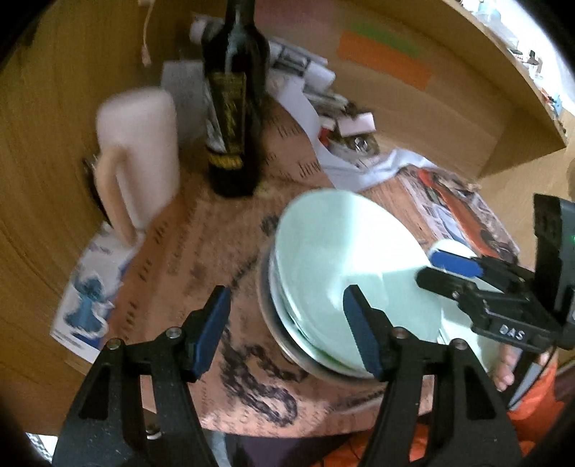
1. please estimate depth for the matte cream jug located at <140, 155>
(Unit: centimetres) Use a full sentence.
Relative to the camera, the matte cream jug located at <140, 155> sits at a depth of 14.8 cm.
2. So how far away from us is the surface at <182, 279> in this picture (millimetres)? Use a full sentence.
The surface at <182, 279> appears at a camera distance of 186 mm.
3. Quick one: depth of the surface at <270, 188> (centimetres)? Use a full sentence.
The surface at <270, 188> sits 29.1 cm from the camera.
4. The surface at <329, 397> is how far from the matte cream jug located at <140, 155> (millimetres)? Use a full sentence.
A string stretched from the matte cream jug located at <140, 155> to the surface at <329, 397> would measure 250 mm.
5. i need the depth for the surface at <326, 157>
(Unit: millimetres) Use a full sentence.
From the lens, the surface at <326, 157> is about 350 mm away.
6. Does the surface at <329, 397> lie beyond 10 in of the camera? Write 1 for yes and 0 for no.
0
